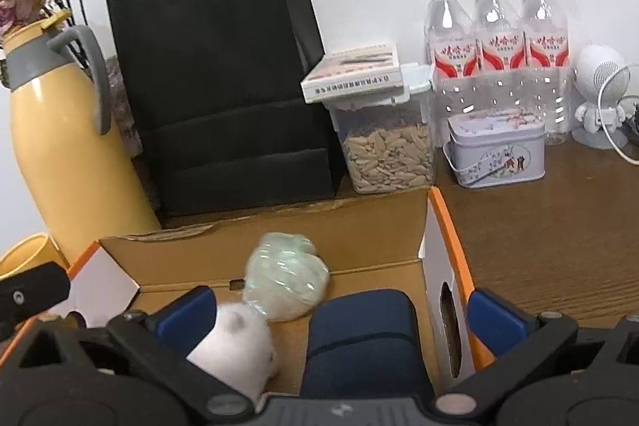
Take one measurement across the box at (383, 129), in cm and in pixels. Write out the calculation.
Actual span ~ 10.0 cm
Edge pixels: (338, 136), (430, 122)
Span in pixels = sqrt((430 - 338)**2 + (136 - 122)**2) = 93 px
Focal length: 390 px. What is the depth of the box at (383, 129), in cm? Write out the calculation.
Depth = focal length * actual span / span in pixels = 390 * 10.0 / 93 = 41.9 cm
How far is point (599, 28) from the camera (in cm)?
41.8
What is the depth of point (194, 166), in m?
0.480
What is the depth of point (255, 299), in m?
0.274
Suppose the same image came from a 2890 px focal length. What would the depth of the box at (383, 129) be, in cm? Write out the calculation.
Depth = focal length * actual span / span in pixels = 2890 * 10.0 / 93 = 310.8 cm
